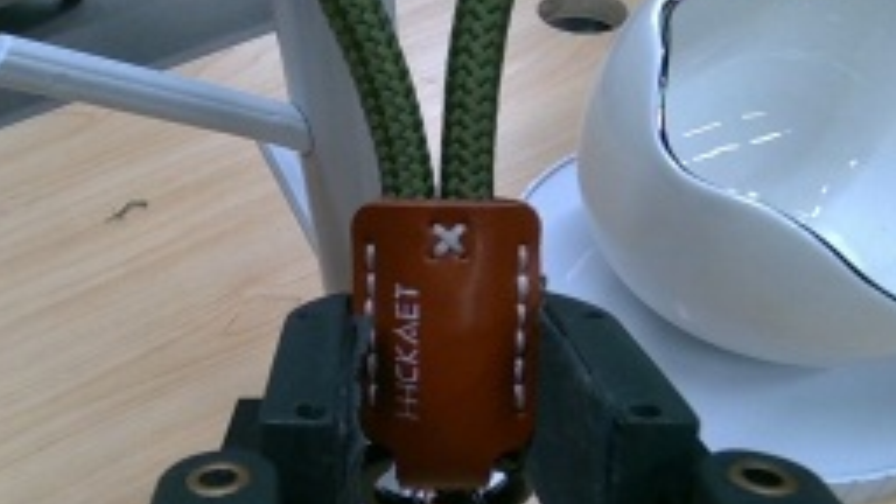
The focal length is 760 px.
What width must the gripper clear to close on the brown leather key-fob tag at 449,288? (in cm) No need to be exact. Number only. 2
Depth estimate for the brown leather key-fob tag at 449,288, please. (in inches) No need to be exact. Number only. 3
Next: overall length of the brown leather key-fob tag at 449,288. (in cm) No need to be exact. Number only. 3
